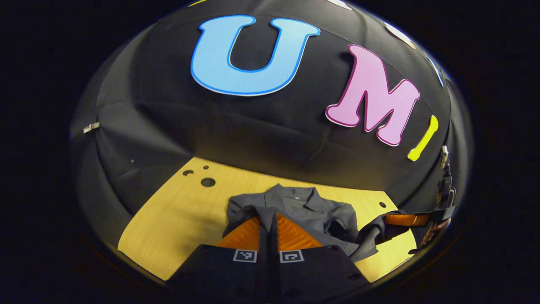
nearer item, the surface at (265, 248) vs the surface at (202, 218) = The surface at (265, 248).
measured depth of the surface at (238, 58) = 240 mm.
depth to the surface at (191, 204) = 325 mm.
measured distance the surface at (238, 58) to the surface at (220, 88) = 105 mm.
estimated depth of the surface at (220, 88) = 295 mm.
